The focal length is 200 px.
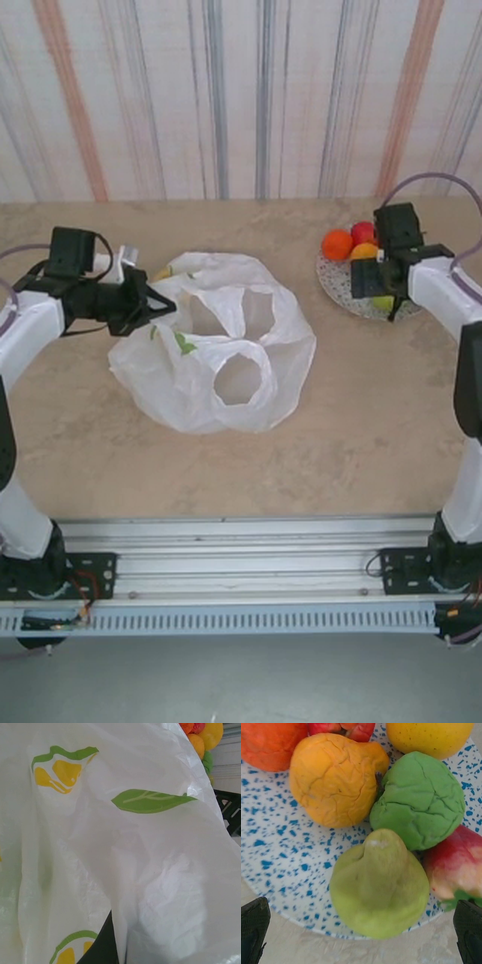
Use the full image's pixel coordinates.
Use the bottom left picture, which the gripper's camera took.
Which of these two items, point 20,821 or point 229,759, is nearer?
point 20,821

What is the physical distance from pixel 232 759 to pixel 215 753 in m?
0.066

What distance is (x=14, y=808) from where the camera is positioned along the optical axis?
0.176 m

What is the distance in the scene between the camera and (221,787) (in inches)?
28.14

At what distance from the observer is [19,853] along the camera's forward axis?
0.557 ft

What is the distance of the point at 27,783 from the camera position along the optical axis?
0.597 ft

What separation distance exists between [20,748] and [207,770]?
39.4cm

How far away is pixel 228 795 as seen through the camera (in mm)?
343

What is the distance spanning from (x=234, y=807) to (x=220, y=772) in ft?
1.504

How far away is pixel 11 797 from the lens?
17.7cm

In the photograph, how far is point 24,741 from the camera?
182 mm

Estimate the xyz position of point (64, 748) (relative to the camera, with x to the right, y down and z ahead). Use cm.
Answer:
(-5.2, -8.9, 18.5)

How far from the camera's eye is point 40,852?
6.50 inches

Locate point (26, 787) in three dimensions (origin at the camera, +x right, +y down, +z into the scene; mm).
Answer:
(-85, -51, 182)

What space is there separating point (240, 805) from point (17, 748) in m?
0.330

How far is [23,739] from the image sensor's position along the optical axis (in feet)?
0.595

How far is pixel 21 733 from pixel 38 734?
15 millimetres

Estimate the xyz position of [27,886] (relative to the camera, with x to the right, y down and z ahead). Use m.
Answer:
(-0.074, 0.034, 0.159)

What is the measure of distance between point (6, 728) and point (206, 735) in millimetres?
422

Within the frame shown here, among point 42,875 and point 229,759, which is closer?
point 42,875
